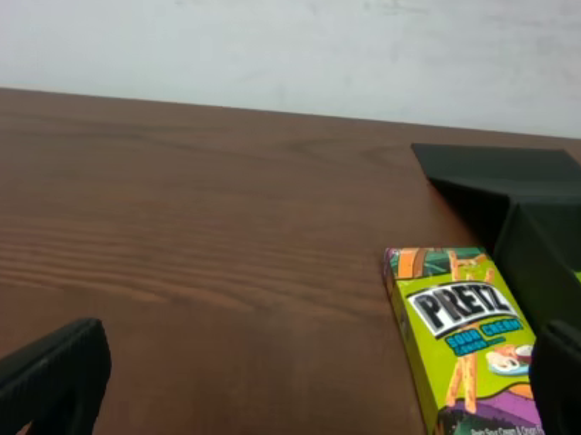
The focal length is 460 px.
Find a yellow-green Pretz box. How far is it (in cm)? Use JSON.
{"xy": [465, 330], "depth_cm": 27.6}
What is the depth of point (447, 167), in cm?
52.0
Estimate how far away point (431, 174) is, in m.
0.501
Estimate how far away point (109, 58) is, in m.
0.616
